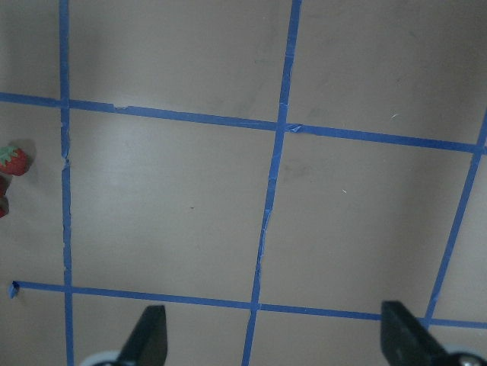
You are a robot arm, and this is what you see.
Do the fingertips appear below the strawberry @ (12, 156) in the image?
yes
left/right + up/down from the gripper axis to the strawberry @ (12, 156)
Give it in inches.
left 10.5 in, then up 2.5 in
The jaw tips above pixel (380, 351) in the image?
yes
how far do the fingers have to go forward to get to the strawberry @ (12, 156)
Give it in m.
0.227 m
